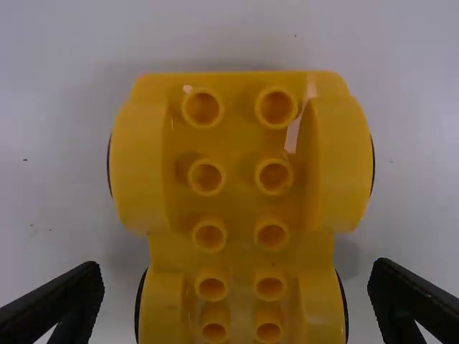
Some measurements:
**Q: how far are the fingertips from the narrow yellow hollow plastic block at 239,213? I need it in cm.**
3.5

